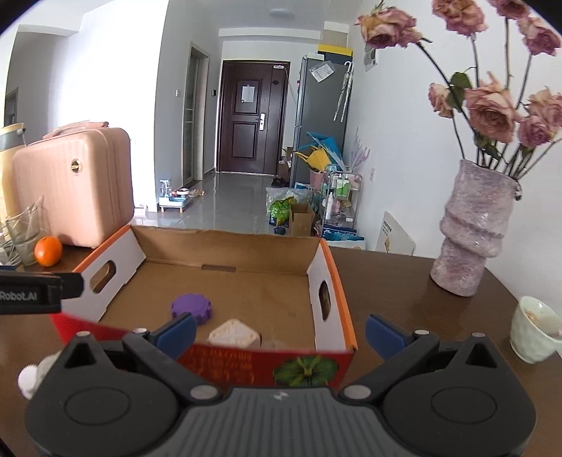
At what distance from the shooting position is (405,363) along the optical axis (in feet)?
0.220

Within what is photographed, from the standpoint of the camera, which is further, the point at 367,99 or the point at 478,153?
the point at 367,99

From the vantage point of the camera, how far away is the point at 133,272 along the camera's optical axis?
378 mm

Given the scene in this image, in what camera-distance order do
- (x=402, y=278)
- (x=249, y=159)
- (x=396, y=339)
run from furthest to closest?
(x=249, y=159) > (x=402, y=278) > (x=396, y=339)

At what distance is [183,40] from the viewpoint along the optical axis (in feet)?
7.149

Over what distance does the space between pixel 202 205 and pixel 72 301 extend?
2.947 m

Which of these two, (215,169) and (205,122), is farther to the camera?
(215,169)

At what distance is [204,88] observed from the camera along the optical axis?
3.268 meters

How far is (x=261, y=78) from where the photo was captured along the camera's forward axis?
377.2 cm

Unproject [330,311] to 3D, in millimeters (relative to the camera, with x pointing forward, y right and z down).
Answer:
(288, 54, 65)

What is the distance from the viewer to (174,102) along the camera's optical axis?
2.530 meters

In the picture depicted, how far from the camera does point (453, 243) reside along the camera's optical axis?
40.2 cm

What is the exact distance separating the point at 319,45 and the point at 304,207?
201.5cm

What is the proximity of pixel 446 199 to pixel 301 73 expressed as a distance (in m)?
2.367

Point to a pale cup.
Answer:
[534,328]

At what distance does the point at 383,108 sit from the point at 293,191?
1393mm

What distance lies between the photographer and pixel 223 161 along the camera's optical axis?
4508 mm

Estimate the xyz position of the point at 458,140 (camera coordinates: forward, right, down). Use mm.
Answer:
(358, 317, -203)
